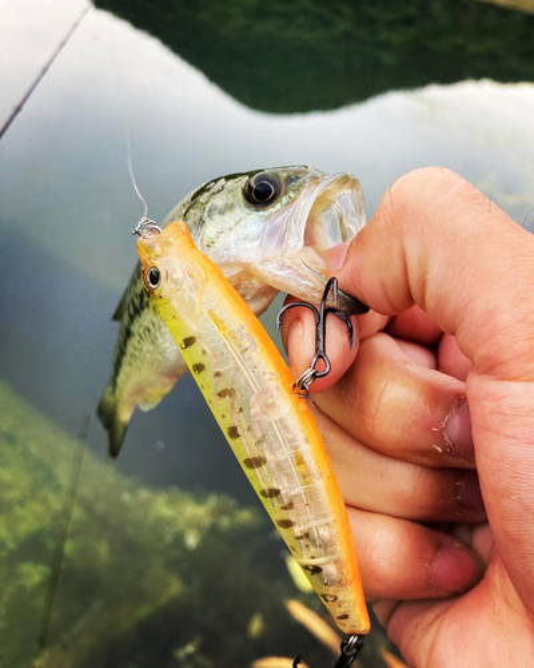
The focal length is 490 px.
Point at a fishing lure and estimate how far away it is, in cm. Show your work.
Pixel: (258, 416)
Edge pixels: (146, 219), (366, 632)
Apparent size = sqrt((366 - 146)**2 + (632 - 219)**2) = 468 px
Actual size ~ 9.3 cm
Depth = focal length * actual size / apparent size = 490 * 9.3 / 468 = 9.7 cm
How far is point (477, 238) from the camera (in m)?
0.10
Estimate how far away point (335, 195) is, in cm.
12.3
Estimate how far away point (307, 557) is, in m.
0.10
